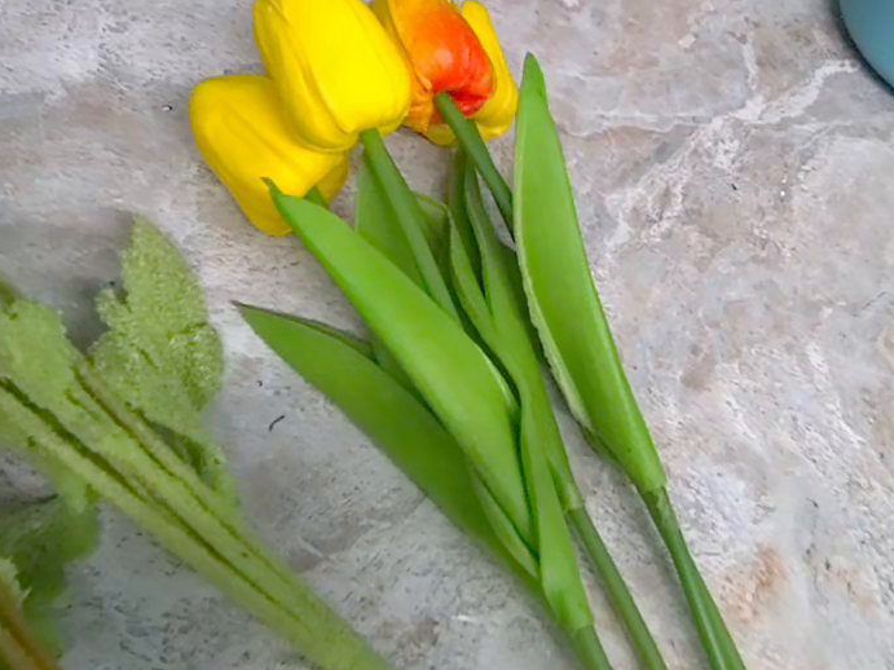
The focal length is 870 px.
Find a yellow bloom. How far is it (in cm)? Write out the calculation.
Pixel: (337, 66)
Opposite edges: (270, 76), (384, 27)
Span in the image = sqrt((384 - 270)^2 + (76 - 27)^2) = 124 px
Physical span: about 3.1 cm
Depth = focal length * physical span / span in the image = 870 * 3.1 / 124 = 21.8 cm
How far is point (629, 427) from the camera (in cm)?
24.2
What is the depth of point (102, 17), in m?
0.28
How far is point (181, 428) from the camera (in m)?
0.20
